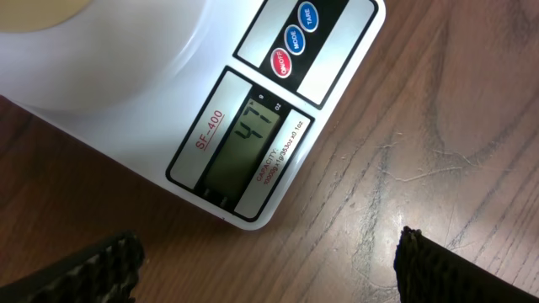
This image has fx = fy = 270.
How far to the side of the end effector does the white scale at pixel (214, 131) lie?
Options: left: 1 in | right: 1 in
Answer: left: 1 in
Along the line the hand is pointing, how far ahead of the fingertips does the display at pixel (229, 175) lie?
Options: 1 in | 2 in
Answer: 2 in
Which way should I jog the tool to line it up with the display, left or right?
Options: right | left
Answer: left
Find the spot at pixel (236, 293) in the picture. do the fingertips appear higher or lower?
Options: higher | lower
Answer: higher
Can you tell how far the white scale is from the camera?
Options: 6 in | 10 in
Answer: 6 in
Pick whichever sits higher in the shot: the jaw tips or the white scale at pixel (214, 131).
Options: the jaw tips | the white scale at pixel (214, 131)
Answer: the white scale at pixel (214, 131)
